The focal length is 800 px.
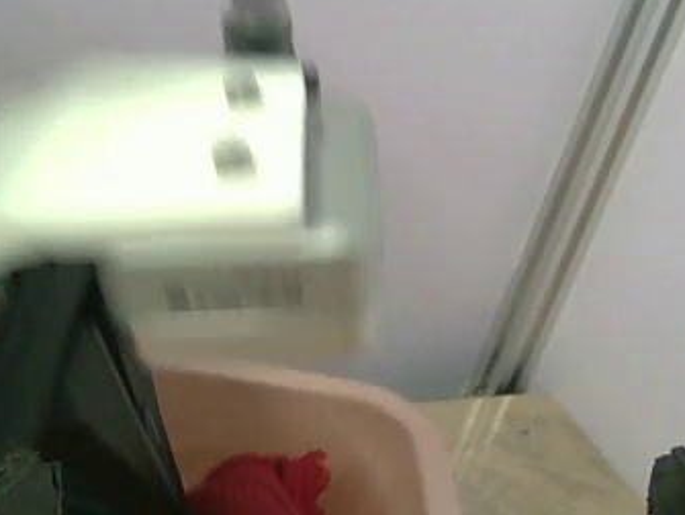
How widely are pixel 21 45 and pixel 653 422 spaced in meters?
0.43

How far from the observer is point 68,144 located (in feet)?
0.38

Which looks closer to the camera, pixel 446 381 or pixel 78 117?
pixel 78 117

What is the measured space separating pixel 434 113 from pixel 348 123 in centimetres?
38.4

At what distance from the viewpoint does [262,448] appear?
0.31 m

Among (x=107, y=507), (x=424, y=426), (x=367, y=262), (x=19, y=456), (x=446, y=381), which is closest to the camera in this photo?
(x=19, y=456)

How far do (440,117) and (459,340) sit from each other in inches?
7.53

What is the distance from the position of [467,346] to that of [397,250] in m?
0.12

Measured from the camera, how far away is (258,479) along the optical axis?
194 millimetres

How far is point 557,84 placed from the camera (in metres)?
0.51

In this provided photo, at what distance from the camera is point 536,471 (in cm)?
52.1

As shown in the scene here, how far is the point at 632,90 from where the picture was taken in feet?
1.67

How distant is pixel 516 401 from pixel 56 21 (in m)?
0.40

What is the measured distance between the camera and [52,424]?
133 millimetres

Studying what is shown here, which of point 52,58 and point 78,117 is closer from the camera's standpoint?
point 78,117

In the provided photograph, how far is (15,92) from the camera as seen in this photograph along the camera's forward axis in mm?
386

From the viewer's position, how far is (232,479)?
195 mm

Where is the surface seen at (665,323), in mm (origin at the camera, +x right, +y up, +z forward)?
(204, -42, 506)

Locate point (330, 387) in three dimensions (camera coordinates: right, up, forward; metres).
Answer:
(-0.005, -0.048, 0.304)

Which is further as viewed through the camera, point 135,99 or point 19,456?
point 135,99

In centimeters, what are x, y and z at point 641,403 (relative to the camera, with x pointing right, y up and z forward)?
(19.5, -9.5, 52.6)

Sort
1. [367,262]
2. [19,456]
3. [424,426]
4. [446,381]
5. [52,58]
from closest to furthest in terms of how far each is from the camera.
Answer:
[19,456]
[367,262]
[424,426]
[52,58]
[446,381]

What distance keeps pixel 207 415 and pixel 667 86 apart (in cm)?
36.5
